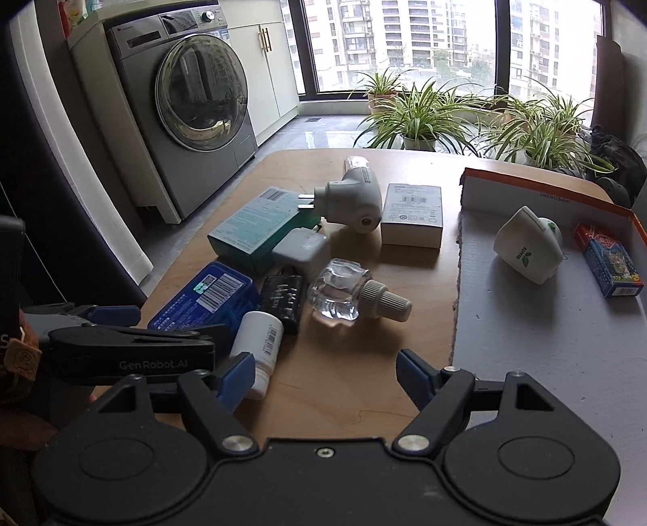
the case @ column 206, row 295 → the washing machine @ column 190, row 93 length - 102.0 centimetres.
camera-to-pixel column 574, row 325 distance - 18.4 centimetres.
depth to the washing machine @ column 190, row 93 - 85.6 centimetres.
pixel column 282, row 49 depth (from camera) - 137.7 centimetres.
